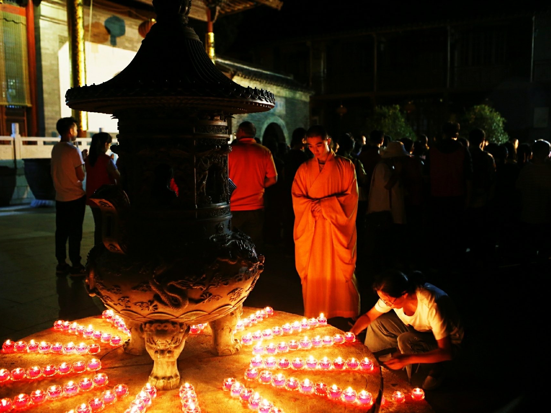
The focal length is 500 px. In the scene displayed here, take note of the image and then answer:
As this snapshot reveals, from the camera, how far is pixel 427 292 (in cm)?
309

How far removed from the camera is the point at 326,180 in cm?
412

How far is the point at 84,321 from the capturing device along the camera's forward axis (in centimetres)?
361

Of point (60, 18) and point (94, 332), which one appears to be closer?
point (94, 332)

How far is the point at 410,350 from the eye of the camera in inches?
125

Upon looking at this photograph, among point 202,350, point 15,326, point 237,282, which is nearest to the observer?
point 237,282

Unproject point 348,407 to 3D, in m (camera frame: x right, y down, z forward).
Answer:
(0.37, 1.02, 2.57)

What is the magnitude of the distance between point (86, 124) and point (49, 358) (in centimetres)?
938

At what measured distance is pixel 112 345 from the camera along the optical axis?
3.32m

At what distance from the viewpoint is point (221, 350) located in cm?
318

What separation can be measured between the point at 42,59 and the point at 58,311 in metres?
10.3

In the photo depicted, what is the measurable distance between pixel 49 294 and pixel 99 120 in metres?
9.81

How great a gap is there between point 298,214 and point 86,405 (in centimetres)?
234

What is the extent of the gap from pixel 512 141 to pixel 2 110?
11.7 meters

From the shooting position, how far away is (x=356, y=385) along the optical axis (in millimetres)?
2776

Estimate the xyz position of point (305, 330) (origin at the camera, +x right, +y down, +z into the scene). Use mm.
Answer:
(210, 860, 3508)

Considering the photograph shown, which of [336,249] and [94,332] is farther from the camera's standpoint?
[336,249]

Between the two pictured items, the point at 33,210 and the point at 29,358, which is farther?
the point at 33,210

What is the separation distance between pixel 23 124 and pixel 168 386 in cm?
1240

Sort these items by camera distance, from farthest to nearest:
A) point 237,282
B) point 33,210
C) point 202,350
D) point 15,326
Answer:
point 33,210 > point 15,326 > point 202,350 > point 237,282

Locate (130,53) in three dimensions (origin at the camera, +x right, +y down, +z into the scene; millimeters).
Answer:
(-4258, -4510, 14776)

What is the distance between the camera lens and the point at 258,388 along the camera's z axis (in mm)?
2796

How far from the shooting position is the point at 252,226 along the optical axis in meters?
5.11
